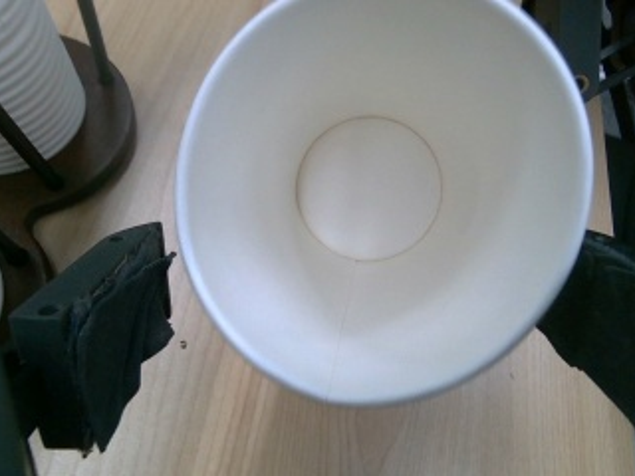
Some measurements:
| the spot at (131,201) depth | 8.3 in |
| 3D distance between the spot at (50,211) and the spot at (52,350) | 6.5 in |
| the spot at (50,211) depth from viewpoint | 7.7 in |
